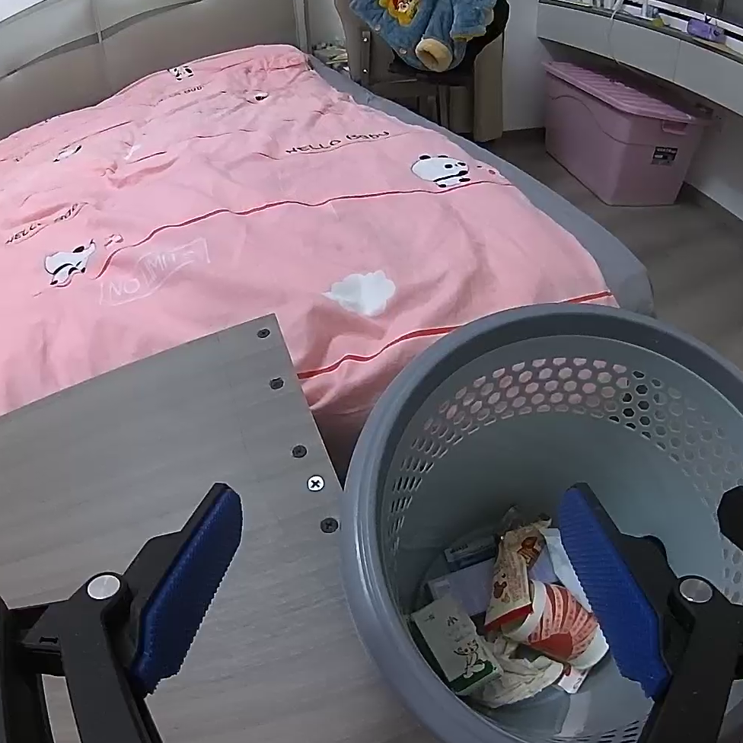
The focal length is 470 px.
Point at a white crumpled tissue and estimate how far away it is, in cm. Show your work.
Pixel: (361, 294)
Opposite edges: (344, 277), (387, 304)
Size in the image = sqrt((387 - 344)**2 + (304 - 277)**2) = 51 px
Physical size ~ 5.2 cm
Distance from the camera = focal length * physical size / size in the image = 470 * 5.2 / 51 = 47.9 cm
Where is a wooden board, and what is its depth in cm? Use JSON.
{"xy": [94, 507], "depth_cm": 21.7}
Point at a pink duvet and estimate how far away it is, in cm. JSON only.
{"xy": [208, 218], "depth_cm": 48.7}
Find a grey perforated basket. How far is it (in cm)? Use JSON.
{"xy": [589, 324], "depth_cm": 27.1}
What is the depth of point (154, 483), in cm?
22.9
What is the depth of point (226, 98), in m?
1.052
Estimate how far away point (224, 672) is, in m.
0.168
